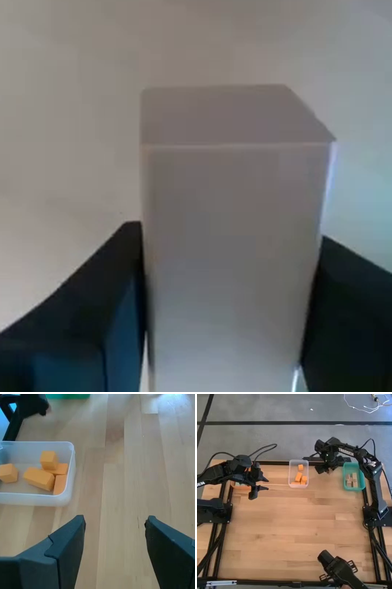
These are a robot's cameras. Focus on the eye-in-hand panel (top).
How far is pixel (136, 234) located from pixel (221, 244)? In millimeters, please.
Roughly 28 mm.
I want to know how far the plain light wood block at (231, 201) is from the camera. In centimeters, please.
Roughly 7.3 cm.
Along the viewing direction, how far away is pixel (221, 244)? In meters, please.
Roughly 0.078 m.
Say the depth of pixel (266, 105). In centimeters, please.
Roughly 8.7 cm.
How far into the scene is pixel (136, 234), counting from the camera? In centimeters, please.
Roughly 10.0 cm.
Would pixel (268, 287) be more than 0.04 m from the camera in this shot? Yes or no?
Yes.
